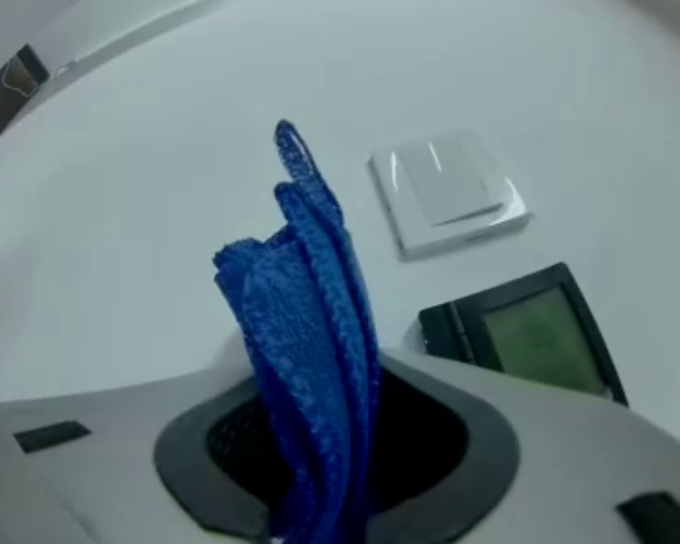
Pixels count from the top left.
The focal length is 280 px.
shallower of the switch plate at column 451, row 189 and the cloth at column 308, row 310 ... The cloth
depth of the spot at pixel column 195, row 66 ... 311 mm
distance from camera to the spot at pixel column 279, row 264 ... 80 mm
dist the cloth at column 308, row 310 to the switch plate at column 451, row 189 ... 126 mm
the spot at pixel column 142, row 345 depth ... 156 mm
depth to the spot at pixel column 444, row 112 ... 191 mm
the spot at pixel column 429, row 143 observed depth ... 175 mm
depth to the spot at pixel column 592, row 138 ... 157 mm
